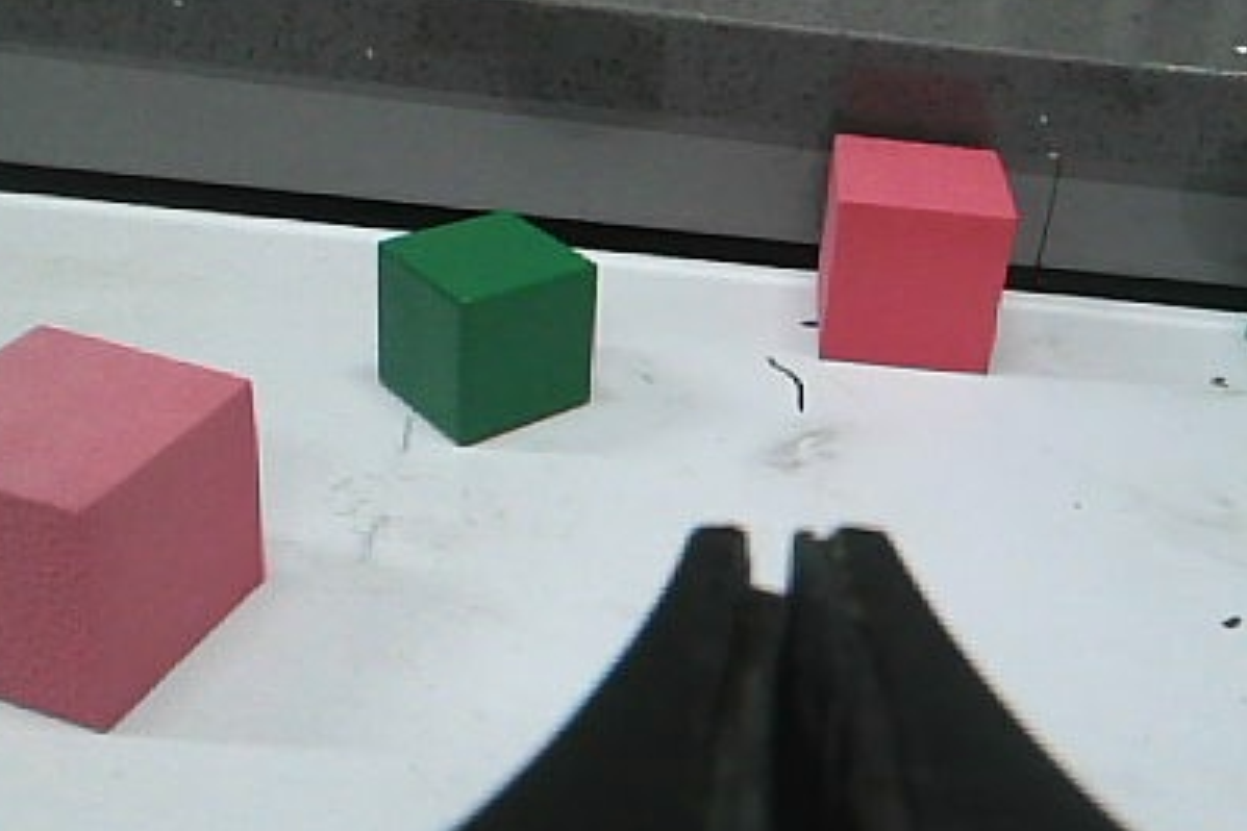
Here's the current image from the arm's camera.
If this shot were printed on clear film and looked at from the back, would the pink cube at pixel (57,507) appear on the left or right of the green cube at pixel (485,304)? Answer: Right.
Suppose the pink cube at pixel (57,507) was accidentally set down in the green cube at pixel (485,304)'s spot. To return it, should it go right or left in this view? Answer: Left.
